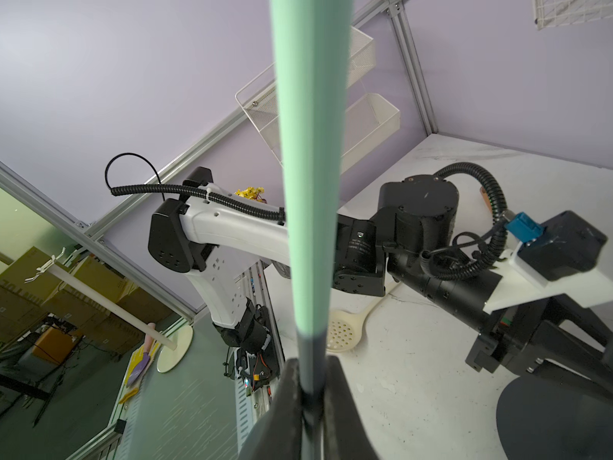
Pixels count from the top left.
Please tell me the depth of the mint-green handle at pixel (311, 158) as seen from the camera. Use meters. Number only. 0.041
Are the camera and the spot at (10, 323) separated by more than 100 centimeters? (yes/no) Yes.
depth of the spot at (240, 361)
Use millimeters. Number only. 650
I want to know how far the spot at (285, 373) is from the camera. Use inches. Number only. 3.3
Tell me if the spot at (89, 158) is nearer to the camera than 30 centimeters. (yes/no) No.
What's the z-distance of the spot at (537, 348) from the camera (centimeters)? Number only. 19.9
